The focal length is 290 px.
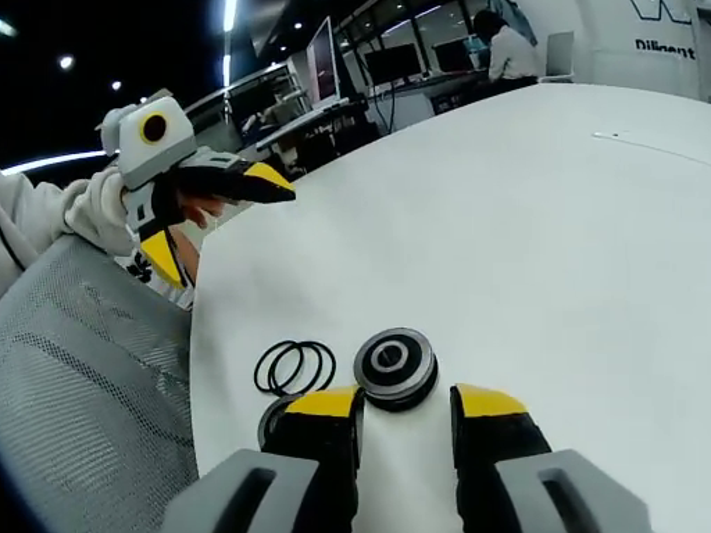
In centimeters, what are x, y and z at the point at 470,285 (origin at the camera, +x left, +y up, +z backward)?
(-7.6, -1.3, -18.5)

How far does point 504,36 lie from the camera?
4.144ft

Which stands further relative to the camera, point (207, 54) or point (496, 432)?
point (207, 54)

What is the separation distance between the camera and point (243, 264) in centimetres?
35.7

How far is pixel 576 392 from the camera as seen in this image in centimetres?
9.9

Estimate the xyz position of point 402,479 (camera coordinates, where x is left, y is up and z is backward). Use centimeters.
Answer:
(-1.7, -9.6, -10.6)

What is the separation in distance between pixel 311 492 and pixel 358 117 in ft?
2.92

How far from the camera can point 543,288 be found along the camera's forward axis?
6.11 inches

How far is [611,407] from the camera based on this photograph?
8.3cm

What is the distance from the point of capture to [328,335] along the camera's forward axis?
20.1 centimetres

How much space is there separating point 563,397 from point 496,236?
0.14m

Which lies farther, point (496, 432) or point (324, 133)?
point (324, 133)

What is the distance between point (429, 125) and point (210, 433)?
0.67 metres

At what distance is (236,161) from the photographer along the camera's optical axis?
8.85 inches

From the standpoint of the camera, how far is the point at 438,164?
0.38m

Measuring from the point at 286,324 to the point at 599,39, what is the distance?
243.9 cm

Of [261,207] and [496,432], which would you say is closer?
[496,432]
